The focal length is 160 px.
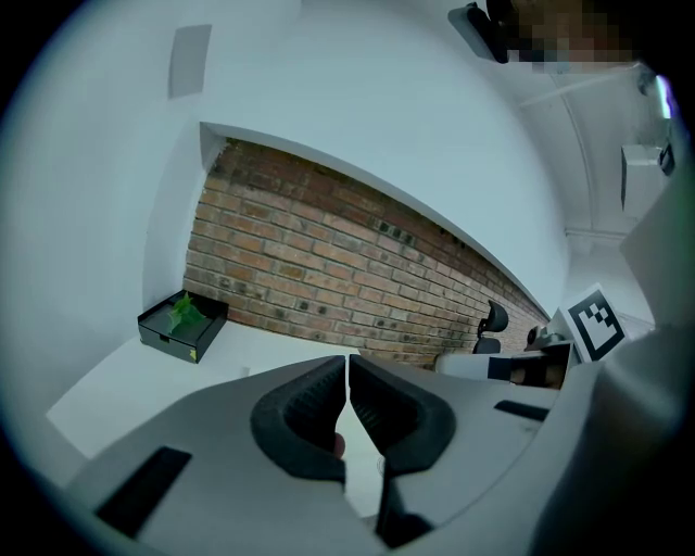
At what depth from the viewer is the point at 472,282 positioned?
0.921m

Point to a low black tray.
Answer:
(166, 344)

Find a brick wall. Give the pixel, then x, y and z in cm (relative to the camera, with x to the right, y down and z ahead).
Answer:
(325,272), at (-7.9, -1.7, 66.1)

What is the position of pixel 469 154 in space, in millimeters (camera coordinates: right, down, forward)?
(577, -563, 541)

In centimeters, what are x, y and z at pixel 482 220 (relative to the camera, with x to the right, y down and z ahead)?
(68.2, -27.4, 64.6)

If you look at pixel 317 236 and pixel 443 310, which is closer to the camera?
pixel 317 236

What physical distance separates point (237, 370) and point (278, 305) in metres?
0.296

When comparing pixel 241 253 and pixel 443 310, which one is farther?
pixel 443 310

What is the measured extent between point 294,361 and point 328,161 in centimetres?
71.0

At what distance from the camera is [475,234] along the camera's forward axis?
2.117ft

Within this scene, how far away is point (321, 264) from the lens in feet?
2.139

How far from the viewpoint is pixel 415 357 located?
89.8 centimetres

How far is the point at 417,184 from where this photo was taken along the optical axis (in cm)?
51.9

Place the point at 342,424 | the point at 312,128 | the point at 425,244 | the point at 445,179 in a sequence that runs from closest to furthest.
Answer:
the point at 342,424 < the point at 312,128 < the point at 445,179 < the point at 425,244

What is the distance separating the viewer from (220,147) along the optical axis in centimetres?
44.9

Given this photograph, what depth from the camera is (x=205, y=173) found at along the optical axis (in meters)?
0.452

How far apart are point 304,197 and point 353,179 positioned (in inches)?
8.41

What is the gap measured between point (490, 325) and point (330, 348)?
0.850 m

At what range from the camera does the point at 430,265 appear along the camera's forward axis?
79.4 centimetres
